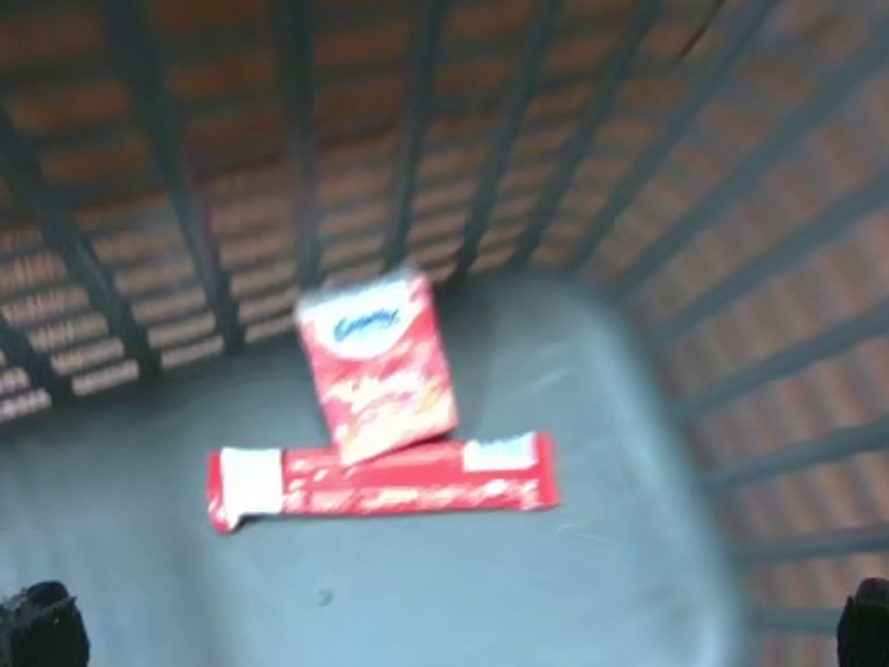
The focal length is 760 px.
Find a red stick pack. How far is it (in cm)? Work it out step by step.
Location: (460, 473)
Edge pixels: (206, 491), (553, 475)
Span in the image = √((553 − 206)² + (491 − 475)²) = 347 px
Real span ≈ 15.4 cm
Depth = focal length × real span ÷ span in the image = 760 × 15.4 ÷ 347 = 33.7 cm
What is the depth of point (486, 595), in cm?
33.9
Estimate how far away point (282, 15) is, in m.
0.176
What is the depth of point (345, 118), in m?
0.220
